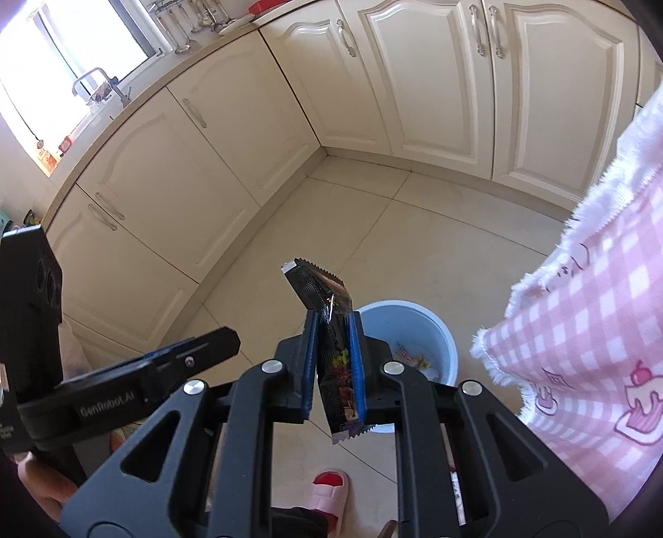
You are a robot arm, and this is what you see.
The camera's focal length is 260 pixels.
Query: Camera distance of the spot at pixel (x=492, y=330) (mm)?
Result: Somewhere near 210 mm.
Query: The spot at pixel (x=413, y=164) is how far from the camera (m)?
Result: Maybe 0.941 m.
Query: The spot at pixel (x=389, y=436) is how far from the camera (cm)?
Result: 52.1 cm or so.
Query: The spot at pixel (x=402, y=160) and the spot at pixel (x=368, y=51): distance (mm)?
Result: Somewhere around 472 mm.
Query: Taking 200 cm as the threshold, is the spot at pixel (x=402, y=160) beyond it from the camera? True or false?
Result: false
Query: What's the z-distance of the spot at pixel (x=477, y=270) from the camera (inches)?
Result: It's roughly 26.6 in from the lens.
